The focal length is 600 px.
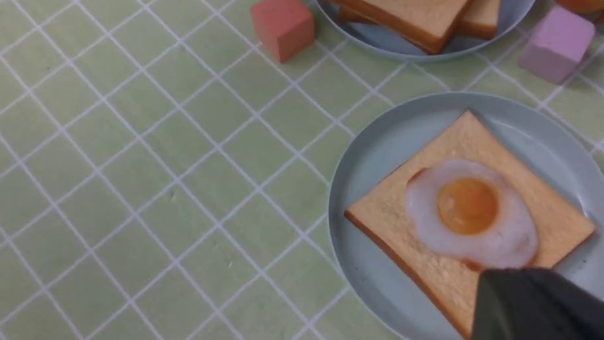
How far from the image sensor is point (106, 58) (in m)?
0.490

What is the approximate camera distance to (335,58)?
0.479 m

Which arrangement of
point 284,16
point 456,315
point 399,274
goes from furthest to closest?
point 284,16, point 399,274, point 456,315

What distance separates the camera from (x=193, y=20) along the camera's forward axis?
50.0 centimetres

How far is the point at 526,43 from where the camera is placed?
475mm

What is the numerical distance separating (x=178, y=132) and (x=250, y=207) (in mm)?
85

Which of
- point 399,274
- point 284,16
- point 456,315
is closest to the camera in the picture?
point 456,315

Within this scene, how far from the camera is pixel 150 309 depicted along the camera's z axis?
0.407 meters

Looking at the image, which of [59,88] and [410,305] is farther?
[59,88]

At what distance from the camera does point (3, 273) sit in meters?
0.420

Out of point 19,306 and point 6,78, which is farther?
point 6,78

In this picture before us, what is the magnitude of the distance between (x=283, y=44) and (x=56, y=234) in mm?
219

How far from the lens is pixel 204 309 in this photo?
1.327ft

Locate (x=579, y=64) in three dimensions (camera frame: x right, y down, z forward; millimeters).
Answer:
(209, -79, 465)

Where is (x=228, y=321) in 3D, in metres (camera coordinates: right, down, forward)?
(-0.049, 0.101, 0.400)

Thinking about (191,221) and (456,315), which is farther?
(191,221)

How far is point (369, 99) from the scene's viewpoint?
0.462 metres

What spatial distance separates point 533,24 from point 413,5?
0.370 feet

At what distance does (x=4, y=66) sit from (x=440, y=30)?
0.348 meters

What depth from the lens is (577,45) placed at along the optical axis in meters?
0.431

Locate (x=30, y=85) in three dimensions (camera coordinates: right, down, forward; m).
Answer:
(-0.220, -0.068, 0.482)

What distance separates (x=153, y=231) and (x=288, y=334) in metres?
0.121

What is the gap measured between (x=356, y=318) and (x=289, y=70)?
0.198 m
